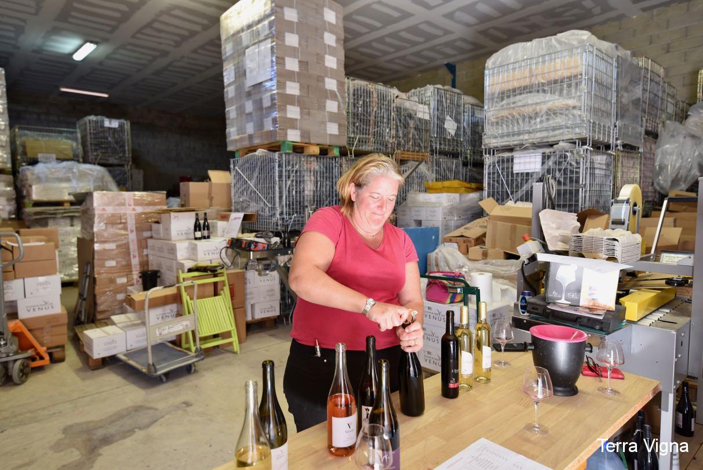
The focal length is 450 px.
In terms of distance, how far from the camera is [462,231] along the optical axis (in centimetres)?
541

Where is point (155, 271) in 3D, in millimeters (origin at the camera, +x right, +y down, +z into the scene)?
(-2224, 410, 5043)

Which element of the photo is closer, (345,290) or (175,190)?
(345,290)

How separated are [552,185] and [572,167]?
0.96m

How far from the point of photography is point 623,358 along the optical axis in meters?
1.65

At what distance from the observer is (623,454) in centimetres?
200

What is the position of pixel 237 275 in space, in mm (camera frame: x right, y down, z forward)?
(-1195, 430, 4688)

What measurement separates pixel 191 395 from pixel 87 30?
653 cm

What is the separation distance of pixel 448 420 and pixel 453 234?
4.15 m

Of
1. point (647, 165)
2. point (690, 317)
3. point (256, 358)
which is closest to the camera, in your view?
point (690, 317)

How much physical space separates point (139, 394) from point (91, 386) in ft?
1.64

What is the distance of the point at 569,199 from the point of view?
4574mm

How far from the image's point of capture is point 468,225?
5500 millimetres

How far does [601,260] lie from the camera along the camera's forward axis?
211 centimetres

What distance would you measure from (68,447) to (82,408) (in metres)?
0.54

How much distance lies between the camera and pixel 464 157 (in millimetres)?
7180

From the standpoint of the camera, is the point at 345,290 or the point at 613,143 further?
the point at 613,143

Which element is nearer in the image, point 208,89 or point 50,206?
point 50,206

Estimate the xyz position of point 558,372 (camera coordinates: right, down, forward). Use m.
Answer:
(0.72, 0.48, 1.55)

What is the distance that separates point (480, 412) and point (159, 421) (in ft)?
8.24

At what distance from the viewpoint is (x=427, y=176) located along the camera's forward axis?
6.61 meters

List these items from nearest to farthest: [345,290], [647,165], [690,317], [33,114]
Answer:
[345,290]
[690,317]
[647,165]
[33,114]

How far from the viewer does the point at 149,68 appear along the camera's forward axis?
9.16 meters
